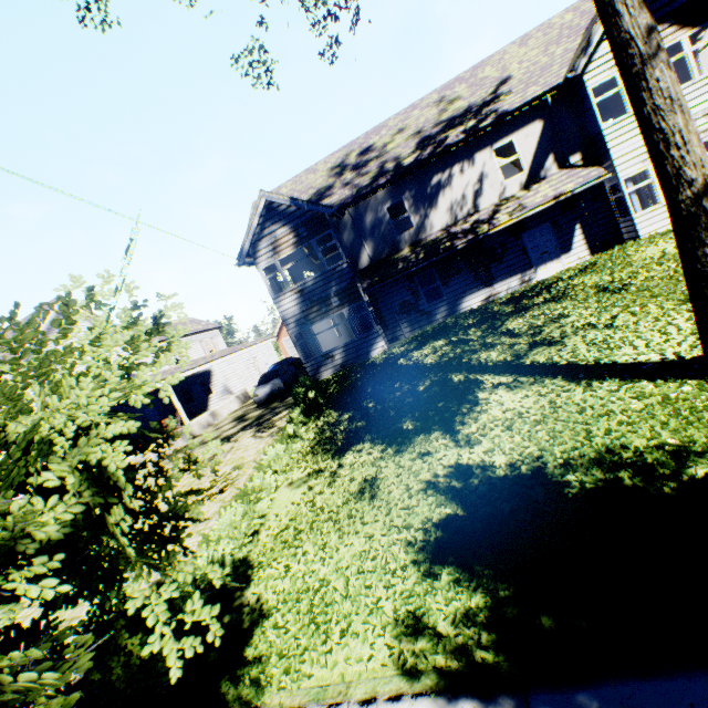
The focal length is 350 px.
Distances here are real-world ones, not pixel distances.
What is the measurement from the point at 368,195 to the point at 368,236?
1.79 metres

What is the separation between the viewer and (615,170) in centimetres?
1344

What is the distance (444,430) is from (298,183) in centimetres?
1875

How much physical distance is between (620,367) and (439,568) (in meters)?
5.30

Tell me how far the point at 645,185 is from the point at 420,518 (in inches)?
623

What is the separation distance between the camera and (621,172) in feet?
43.9

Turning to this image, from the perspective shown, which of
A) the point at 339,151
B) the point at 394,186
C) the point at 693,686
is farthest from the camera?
the point at 339,151

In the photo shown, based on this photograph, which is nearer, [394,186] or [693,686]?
[693,686]

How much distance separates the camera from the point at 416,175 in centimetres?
1593

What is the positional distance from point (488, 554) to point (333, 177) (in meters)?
19.1

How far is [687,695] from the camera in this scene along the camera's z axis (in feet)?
8.70

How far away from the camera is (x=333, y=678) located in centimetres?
403

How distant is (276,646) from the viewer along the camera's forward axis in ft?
15.5

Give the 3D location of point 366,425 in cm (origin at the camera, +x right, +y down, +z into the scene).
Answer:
(34, 192, 952)

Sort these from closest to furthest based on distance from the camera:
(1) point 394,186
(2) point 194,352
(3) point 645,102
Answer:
1. (3) point 645,102
2. (1) point 394,186
3. (2) point 194,352

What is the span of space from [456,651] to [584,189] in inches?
617

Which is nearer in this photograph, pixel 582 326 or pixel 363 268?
pixel 582 326

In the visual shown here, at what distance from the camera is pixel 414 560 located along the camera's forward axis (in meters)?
4.95

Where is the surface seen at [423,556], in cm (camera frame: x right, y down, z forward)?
(97, 286, 498)

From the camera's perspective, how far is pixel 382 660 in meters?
3.97

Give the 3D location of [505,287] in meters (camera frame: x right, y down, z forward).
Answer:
(6.88, -3.05, 16.12)

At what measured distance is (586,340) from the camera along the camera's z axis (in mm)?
8422

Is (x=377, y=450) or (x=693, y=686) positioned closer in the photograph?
(x=693, y=686)
